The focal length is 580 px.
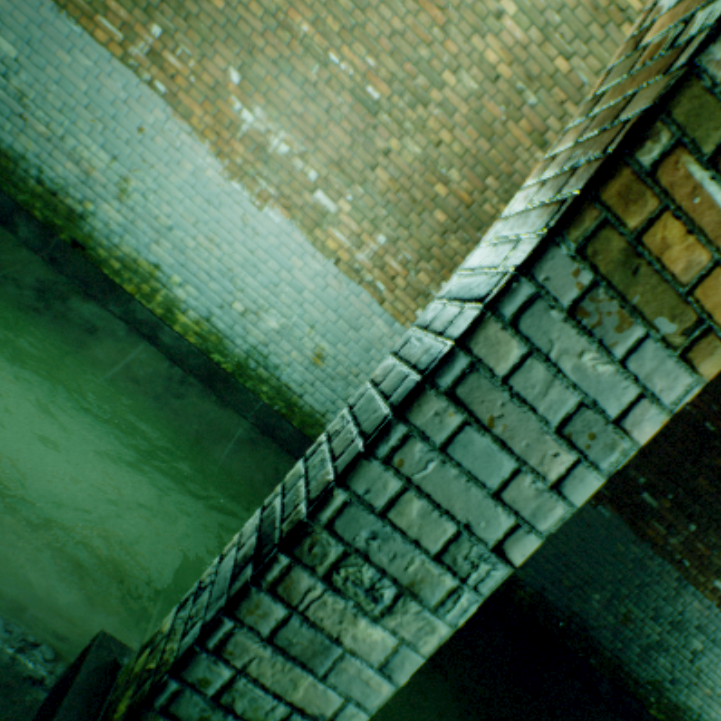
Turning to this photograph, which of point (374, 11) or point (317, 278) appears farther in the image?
point (317, 278)

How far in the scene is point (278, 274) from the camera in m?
6.00

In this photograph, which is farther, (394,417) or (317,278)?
(317,278)

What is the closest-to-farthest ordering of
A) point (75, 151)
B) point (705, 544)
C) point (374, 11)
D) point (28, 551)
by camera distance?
point (28, 551), point (374, 11), point (75, 151), point (705, 544)

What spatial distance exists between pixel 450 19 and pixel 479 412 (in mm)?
4893

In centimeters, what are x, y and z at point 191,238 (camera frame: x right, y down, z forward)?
(-170, -120, 587)

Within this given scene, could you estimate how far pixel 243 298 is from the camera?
6.00 metres

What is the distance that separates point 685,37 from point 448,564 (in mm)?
1166

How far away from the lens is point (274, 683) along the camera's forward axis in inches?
48.0

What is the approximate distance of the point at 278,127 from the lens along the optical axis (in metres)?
5.77

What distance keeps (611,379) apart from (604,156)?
434 millimetres

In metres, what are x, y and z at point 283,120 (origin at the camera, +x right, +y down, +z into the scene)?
(-0.75, -2.29, 5.75)

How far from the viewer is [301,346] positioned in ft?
20.1

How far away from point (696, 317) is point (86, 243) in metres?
5.79

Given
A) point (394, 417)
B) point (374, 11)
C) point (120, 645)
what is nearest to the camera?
point (394, 417)

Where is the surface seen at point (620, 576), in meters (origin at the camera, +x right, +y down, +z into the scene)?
(3.14, 2.64, 6.92)

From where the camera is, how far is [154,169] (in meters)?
5.74

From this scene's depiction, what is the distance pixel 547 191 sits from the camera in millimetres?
1343

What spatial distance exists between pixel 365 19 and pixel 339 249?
6.54 ft

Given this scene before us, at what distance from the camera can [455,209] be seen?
5.92m

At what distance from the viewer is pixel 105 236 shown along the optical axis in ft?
19.0

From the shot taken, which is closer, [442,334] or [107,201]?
[442,334]

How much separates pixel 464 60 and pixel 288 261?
2.39m
